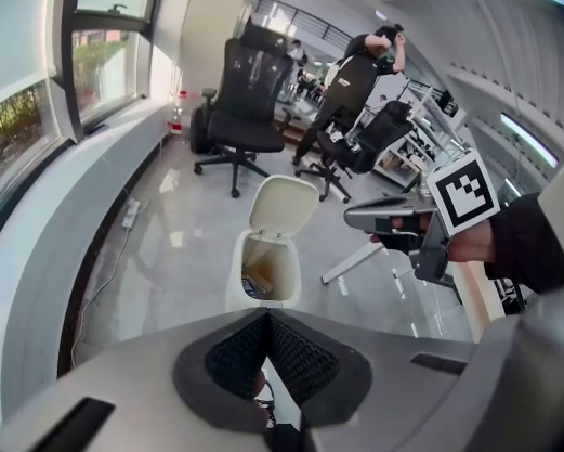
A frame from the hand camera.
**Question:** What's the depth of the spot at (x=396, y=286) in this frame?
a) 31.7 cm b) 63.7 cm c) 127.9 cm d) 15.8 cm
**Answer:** c)

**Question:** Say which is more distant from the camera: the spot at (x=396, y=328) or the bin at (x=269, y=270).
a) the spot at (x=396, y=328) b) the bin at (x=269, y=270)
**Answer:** a)

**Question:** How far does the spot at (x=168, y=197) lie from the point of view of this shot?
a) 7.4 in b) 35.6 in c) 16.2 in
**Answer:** b)

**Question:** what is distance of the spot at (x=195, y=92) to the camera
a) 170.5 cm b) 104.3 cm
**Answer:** b)

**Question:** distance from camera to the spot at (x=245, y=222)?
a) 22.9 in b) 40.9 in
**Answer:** b)

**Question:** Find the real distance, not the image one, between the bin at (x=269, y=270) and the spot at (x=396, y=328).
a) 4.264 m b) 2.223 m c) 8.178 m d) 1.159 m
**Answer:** d)

